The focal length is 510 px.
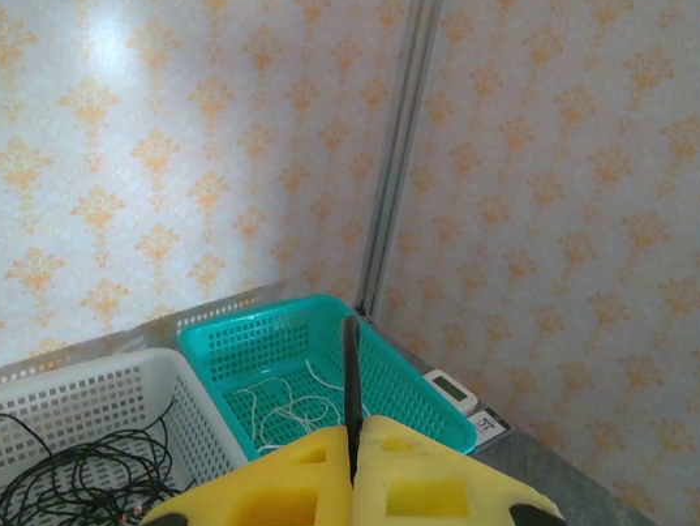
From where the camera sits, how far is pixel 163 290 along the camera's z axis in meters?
0.713

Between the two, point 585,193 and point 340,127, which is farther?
point 340,127

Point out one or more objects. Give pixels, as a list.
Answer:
- thin black cable [351,375]

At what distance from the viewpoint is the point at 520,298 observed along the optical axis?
80.1 cm

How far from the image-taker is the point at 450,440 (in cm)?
63.5

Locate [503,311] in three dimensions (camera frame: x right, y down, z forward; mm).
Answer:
(250, 78, 830)

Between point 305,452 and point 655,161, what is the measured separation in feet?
2.232

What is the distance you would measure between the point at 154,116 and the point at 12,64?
0.147m

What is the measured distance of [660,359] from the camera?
0.670 m

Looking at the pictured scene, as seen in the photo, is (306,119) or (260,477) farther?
(306,119)

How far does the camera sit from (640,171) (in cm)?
63.5

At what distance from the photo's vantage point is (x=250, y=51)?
637 mm

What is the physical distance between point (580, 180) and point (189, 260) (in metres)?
0.550

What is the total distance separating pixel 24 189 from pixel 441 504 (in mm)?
591

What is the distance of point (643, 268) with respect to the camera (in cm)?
66.0

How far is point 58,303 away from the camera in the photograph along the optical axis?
2.018ft

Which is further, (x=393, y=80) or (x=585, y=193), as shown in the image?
(x=393, y=80)

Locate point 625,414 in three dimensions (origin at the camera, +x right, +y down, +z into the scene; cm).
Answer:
(39.2, 21.6, 72.3)
